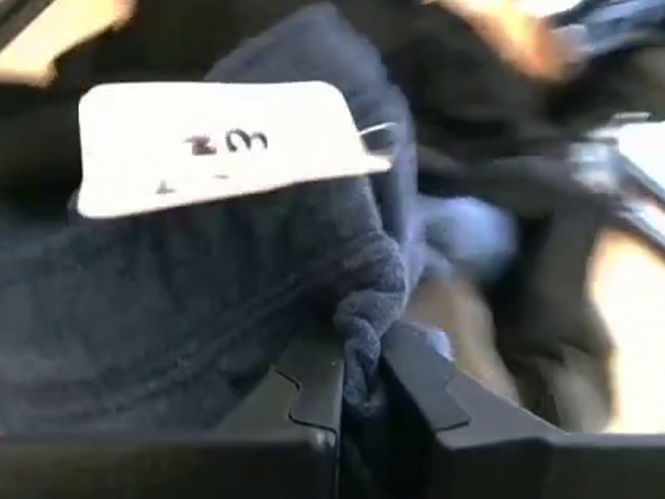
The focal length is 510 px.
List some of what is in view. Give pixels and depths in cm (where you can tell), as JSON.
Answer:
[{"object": "white tag", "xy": [214, 153]}, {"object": "dark blue garment", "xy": [151, 301], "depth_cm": 12.1}]

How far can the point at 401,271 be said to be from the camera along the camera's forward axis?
102mm

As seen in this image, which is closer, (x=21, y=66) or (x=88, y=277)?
(x=88, y=277)

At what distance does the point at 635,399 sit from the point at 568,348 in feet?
0.50

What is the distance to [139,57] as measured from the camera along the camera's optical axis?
278mm

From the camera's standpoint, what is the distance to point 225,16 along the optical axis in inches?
10.89

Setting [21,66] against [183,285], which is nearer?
[183,285]

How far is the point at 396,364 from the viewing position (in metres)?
0.08

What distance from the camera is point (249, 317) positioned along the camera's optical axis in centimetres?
11.3

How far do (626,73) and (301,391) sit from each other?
38.9 centimetres

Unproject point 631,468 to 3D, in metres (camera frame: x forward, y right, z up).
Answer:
(0.036, 0.020, -0.015)

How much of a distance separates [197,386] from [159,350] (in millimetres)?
13

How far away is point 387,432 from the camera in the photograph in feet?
0.26

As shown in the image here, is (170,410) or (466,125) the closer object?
(170,410)

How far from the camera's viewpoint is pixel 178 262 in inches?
4.72

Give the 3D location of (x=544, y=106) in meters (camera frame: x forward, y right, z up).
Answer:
(0.412, 0.168, 0.114)

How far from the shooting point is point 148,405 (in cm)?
12.0
